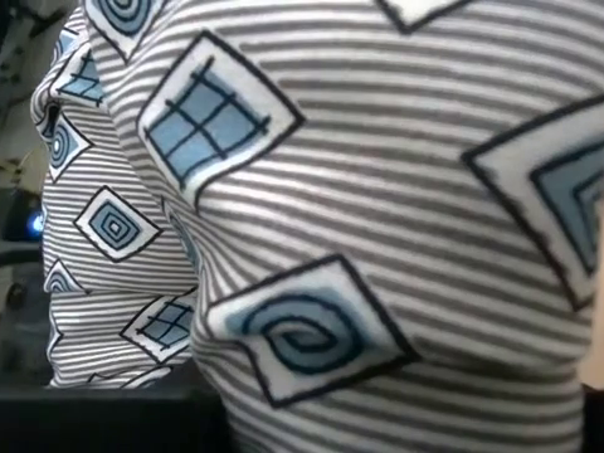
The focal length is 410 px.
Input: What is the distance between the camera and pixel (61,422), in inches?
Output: Looks like 1.4 in.
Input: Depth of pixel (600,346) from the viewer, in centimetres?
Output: Close to 14.7 cm.
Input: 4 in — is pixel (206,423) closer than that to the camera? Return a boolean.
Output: True
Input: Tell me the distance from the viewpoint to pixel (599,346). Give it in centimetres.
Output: Pixel (599,346) sits about 14.7 cm away.
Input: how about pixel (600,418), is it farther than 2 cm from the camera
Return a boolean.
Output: True
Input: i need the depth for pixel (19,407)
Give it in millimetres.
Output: I'd say 34 mm.
